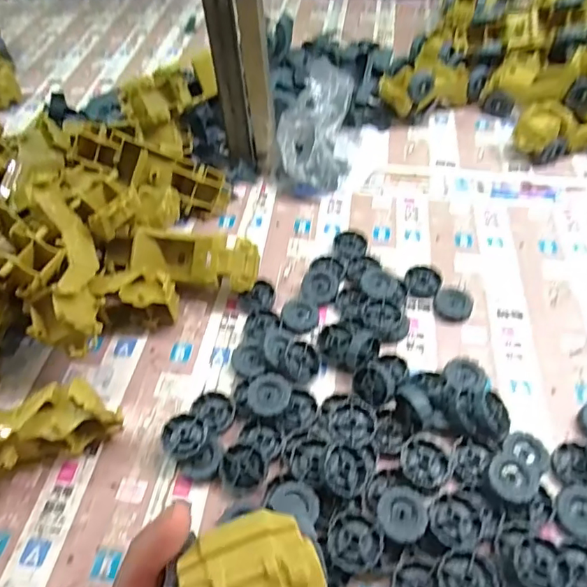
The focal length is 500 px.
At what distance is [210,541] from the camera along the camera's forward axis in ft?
0.64

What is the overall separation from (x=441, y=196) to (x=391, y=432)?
0.33m

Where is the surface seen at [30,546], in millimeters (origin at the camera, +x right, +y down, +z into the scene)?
(-206, 199, 394)

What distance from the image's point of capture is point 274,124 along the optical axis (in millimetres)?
625

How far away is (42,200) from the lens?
1.500ft

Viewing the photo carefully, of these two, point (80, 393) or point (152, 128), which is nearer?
point (80, 393)

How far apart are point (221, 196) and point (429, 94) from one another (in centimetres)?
33.1

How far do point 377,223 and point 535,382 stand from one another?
0.821 ft

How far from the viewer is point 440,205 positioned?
626 mm

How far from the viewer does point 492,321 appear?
1.689 ft

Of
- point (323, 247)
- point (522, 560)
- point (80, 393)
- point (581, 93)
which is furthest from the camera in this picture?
point (581, 93)

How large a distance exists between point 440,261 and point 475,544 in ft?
0.99

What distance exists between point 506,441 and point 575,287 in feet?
0.70

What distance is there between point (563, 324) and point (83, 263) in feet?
1.56

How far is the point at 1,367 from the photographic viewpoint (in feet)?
1.67

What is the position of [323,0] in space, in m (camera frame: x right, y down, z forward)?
(0.060, -0.593, 1.015)

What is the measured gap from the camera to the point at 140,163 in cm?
56.3

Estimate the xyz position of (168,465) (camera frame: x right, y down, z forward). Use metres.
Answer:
(-0.107, 0.146, 0.427)

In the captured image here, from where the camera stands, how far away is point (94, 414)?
0.41 m

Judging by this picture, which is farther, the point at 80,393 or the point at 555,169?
the point at 555,169

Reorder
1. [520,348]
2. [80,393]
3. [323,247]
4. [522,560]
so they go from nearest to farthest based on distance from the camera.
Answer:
[522,560], [80,393], [520,348], [323,247]

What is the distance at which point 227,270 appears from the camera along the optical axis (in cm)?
49.7

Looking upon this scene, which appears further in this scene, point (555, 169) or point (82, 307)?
point (555, 169)
